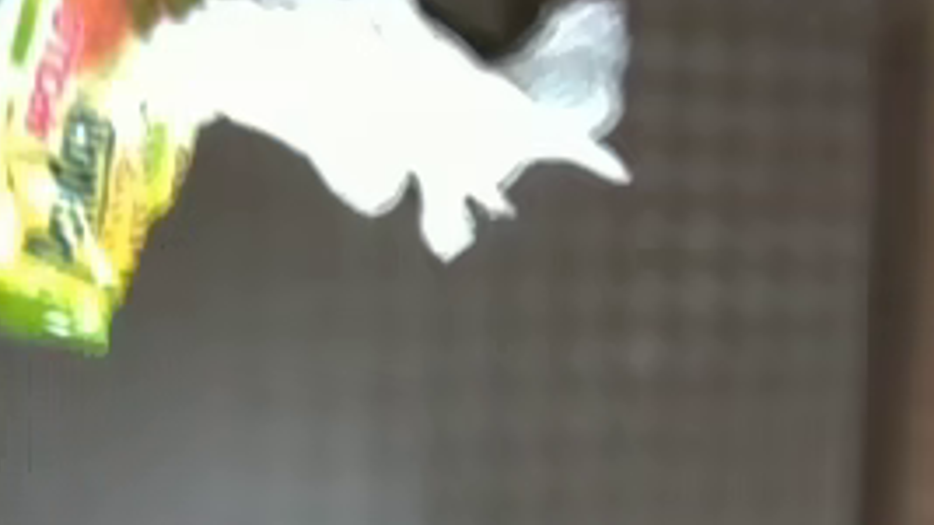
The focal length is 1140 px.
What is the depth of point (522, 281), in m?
0.322
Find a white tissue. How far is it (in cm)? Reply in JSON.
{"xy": [306, 54], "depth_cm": 27.7}
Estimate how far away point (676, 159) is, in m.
0.332
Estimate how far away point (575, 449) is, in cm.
33.1
